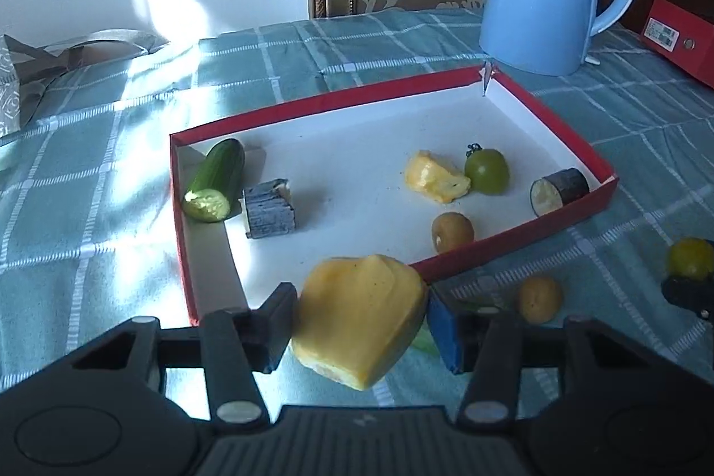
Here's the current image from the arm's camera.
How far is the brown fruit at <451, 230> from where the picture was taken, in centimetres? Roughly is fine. about 26 centimetres
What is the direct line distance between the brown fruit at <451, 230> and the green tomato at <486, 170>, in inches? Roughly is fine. about 3 inches
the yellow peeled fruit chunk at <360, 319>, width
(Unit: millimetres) about 42 millimetres
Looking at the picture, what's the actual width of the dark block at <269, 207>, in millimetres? about 31 millimetres
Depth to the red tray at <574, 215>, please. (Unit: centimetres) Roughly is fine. about 28 centimetres
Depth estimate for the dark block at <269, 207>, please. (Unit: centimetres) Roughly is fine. about 26 centimetres
